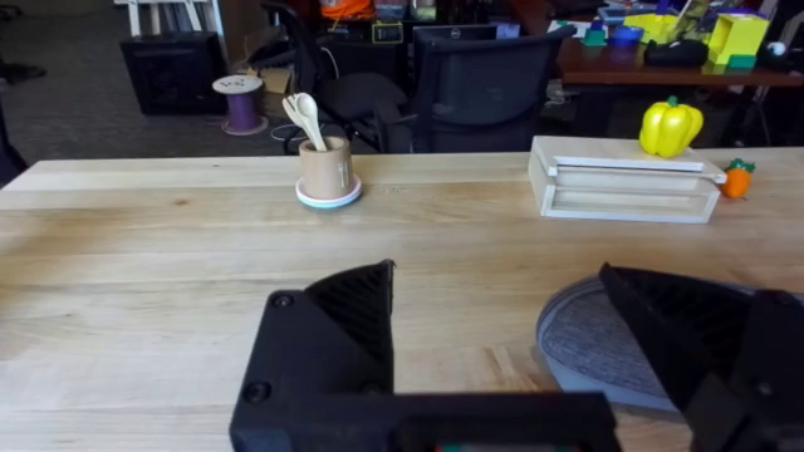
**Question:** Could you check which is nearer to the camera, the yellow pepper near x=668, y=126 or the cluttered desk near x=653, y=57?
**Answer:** the yellow pepper

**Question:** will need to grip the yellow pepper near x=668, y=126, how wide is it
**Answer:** about 5.8 cm

